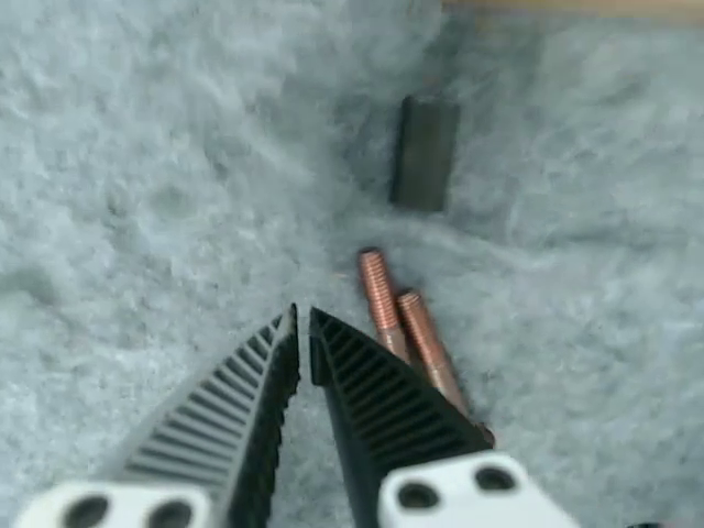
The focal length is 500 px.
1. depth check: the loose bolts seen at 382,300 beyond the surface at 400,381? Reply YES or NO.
YES
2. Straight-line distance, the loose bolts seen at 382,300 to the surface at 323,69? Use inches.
~3.1 in
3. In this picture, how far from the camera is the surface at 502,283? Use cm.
~18.0 cm
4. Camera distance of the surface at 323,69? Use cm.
~16.0 cm
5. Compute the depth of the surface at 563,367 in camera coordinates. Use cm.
~19.0 cm
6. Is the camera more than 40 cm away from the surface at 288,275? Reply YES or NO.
NO
